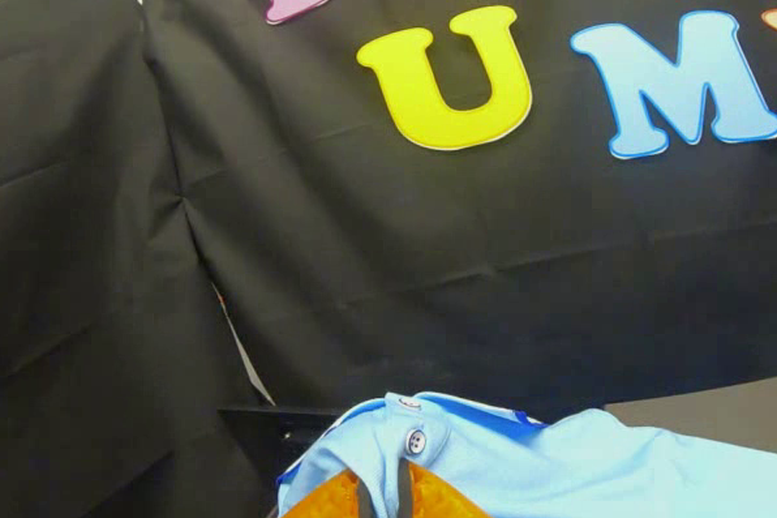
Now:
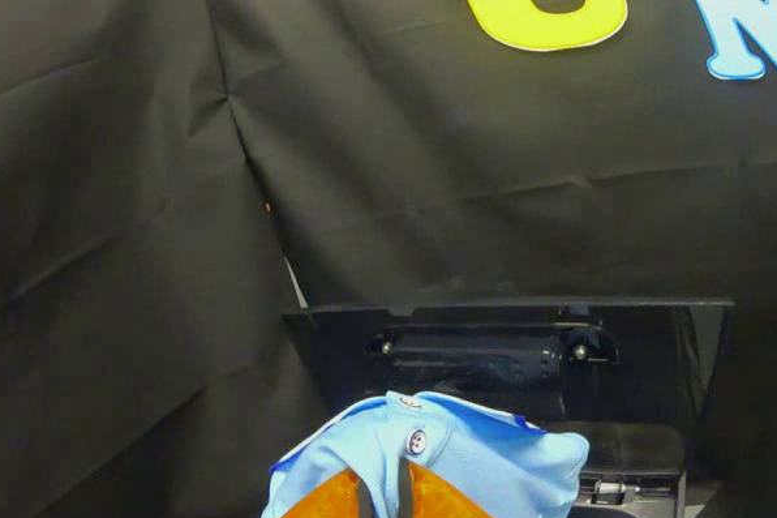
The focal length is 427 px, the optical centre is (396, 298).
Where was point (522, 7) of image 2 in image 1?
[434, 106]
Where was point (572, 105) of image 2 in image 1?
[480, 200]
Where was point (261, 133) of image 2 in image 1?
[211, 235]
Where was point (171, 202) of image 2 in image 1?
[137, 296]
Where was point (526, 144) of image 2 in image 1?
[439, 239]
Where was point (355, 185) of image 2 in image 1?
[293, 280]
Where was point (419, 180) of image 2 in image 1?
[347, 275]
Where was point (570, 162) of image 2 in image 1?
[479, 253]
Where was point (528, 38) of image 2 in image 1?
[440, 138]
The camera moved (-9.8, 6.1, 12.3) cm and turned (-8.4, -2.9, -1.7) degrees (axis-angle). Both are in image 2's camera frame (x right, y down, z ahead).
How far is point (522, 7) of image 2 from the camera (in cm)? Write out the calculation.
Match in image 1: (434, 106)
Lens distortion: too large to triangulate
Depth ≈ 56.9 cm
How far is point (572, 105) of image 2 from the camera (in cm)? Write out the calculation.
Match in image 1: (480, 200)
Lens distortion: too large to triangulate
Depth ≈ 63.6 cm
